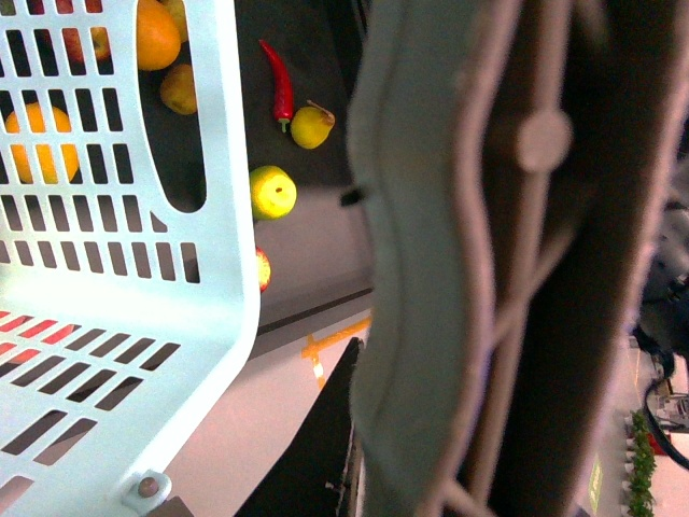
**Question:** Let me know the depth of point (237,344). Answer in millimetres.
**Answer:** 244 millimetres or so.

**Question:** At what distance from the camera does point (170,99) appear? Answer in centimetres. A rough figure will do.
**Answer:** Its depth is about 53 centimetres.

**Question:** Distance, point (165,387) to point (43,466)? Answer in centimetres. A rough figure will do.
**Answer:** Estimated: 6 centimetres.

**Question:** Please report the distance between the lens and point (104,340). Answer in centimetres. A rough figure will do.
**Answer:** 24 centimetres or so.

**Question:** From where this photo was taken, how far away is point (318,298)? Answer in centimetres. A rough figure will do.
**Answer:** It's about 73 centimetres away.

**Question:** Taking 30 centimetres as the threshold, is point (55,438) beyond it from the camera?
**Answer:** No

